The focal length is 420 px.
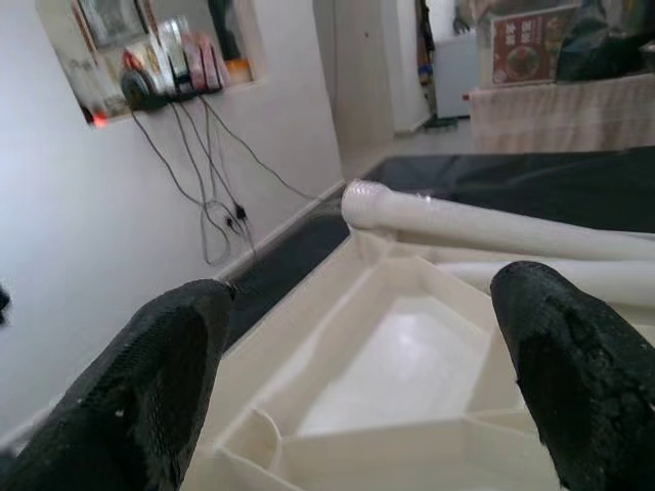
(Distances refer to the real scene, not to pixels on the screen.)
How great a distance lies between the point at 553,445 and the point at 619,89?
3.903ft

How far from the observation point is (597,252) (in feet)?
0.861

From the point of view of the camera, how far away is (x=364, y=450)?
213 mm

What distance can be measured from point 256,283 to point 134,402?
362 mm

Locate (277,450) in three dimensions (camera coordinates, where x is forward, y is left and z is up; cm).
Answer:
(21.5, 2.7, -11.0)

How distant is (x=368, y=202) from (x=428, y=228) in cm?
6.0

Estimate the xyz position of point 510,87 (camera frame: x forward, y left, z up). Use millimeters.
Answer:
(1130, -494, 423)

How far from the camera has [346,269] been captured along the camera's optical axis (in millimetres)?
353

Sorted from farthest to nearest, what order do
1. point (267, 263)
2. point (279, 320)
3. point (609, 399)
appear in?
point (267, 263) > point (279, 320) > point (609, 399)

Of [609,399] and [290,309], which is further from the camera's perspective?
[290,309]

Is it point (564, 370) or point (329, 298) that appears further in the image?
point (329, 298)

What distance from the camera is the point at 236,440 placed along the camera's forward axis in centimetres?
22.3

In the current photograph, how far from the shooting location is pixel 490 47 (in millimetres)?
1124

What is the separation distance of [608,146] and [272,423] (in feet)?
3.818

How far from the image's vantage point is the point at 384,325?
0.298 metres

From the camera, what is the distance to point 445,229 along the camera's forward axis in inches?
12.17

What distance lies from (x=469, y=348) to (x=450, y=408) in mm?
46

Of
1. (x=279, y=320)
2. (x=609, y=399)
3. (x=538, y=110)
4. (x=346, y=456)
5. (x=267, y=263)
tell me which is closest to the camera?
(x=609, y=399)

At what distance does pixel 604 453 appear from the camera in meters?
0.063

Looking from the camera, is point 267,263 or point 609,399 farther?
point 267,263

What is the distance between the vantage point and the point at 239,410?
246mm

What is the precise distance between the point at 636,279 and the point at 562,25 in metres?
1.016

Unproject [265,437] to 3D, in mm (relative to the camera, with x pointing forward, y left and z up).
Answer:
(224, 35, -107)
